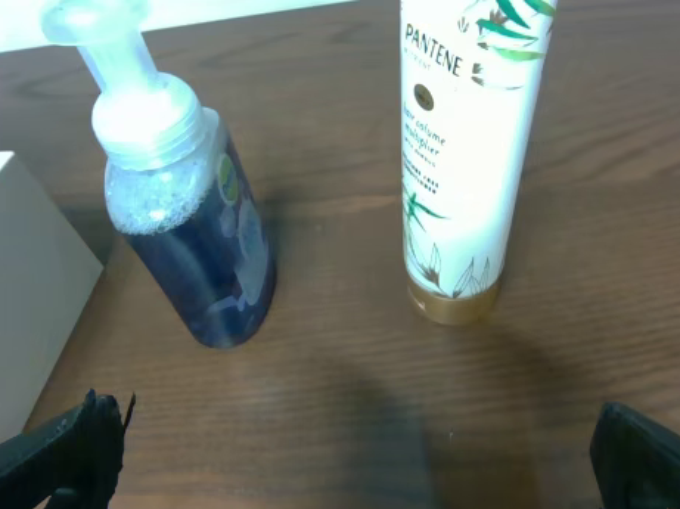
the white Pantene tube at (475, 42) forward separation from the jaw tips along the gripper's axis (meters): 0.080
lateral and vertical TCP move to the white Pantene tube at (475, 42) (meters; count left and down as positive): [-0.034, -0.072]
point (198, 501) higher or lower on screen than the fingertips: lower
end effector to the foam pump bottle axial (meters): 0.111
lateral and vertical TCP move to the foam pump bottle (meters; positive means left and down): [0.071, -0.018]
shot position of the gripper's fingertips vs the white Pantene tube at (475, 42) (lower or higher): lower
